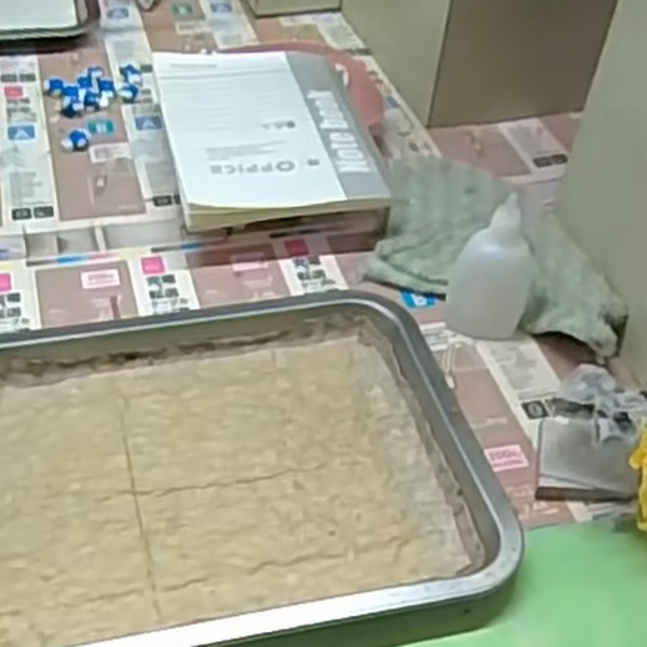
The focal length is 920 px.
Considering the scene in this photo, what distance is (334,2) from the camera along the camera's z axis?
895 mm

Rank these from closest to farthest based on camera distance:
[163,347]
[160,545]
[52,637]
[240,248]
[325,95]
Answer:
[52,637]
[160,545]
[163,347]
[240,248]
[325,95]

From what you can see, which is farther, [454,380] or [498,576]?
[454,380]

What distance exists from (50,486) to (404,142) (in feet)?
1.351

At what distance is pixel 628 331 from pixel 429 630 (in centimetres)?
23.9

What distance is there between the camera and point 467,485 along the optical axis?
460 millimetres

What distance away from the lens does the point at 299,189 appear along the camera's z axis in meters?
0.602

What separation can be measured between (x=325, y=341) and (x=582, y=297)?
5.99 inches

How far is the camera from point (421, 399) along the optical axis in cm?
50.3

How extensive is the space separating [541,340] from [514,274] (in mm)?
49

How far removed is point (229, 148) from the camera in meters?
0.631

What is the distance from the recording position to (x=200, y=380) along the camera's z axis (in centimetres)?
51.5

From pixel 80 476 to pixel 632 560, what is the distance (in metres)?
0.278

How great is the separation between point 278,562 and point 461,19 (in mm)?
440

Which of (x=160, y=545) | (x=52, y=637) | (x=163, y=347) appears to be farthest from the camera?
(x=163, y=347)

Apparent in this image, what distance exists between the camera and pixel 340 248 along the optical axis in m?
0.625

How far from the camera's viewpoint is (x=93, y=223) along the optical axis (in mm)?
628

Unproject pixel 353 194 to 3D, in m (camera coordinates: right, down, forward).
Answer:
(0.019, -0.082, 0.601)

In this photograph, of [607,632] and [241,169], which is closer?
[607,632]

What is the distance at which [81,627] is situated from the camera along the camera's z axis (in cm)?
39.3

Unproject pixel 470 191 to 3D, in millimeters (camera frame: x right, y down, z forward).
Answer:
(102, -91, 659)

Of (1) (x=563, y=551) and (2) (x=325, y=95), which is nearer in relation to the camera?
(1) (x=563, y=551)

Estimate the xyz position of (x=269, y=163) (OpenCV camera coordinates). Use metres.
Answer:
(-0.036, -0.106, 0.622)
